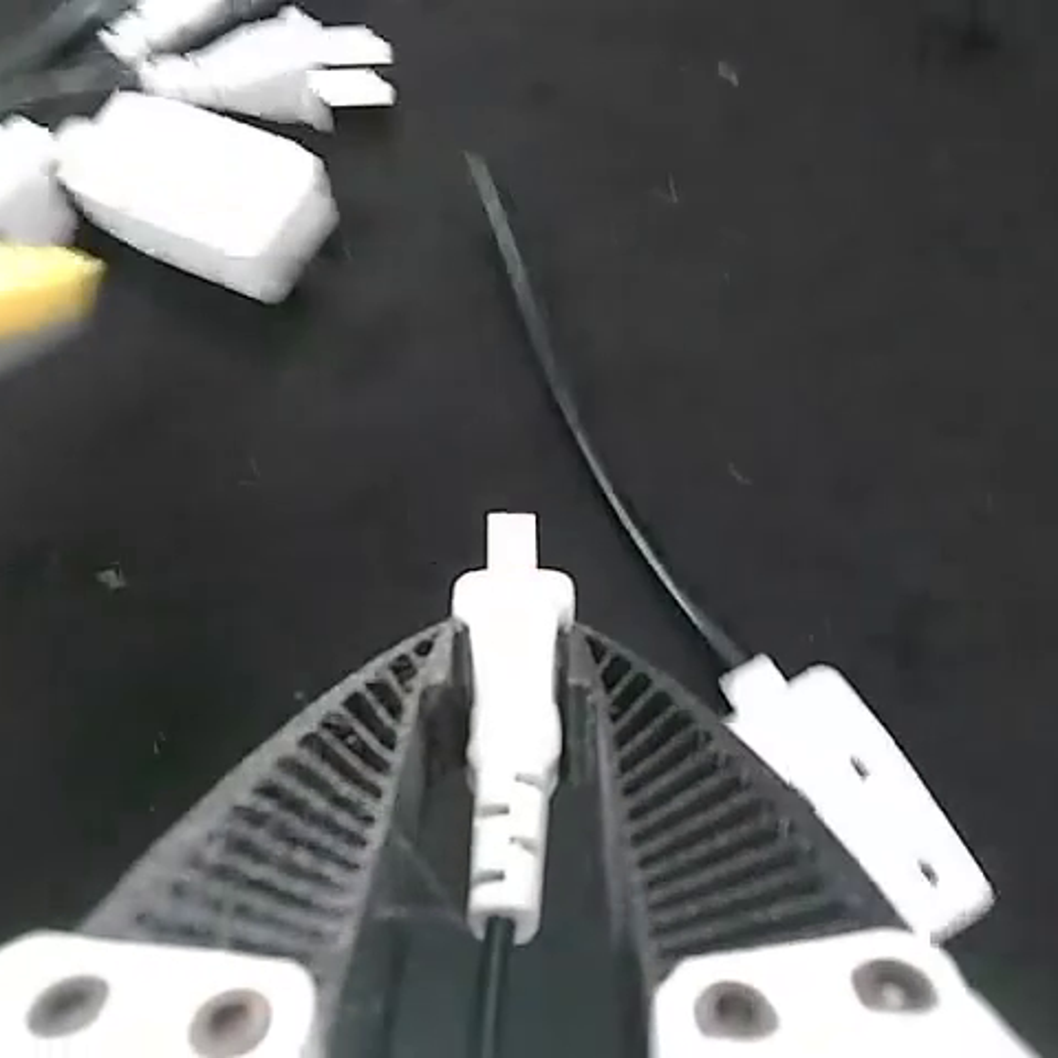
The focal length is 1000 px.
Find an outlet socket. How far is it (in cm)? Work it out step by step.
Pixel: (860, 796)
Edges: (751, 662), (979, 916)
Apparent size = √((979 - 751)² + (916 - 662)²) = 341 px
Actual size ≈ 6.5 cm
Distance = focal length · actual size / apparent size = 1000 · 6.5 / 341 = 19.1 cm
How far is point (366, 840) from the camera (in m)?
0.091
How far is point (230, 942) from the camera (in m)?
0.080
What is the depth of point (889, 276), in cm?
23.4
